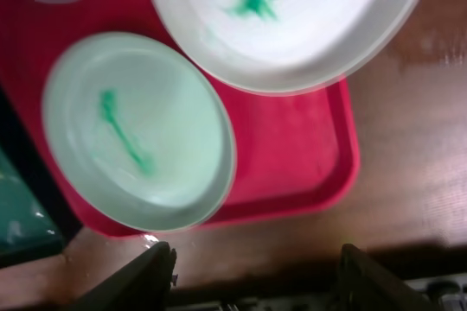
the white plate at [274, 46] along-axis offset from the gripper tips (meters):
0.173
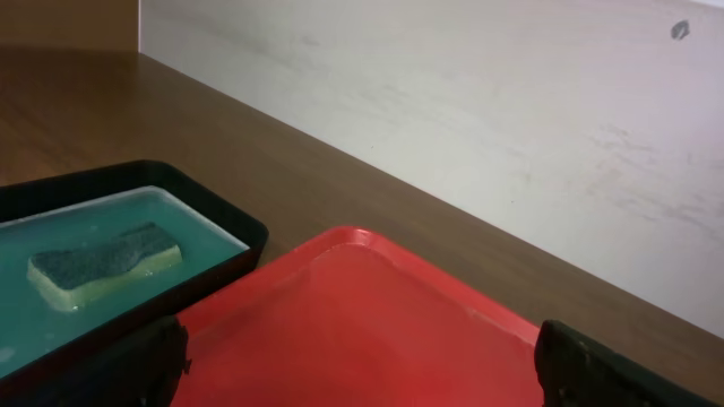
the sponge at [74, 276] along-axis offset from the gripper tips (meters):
0.151
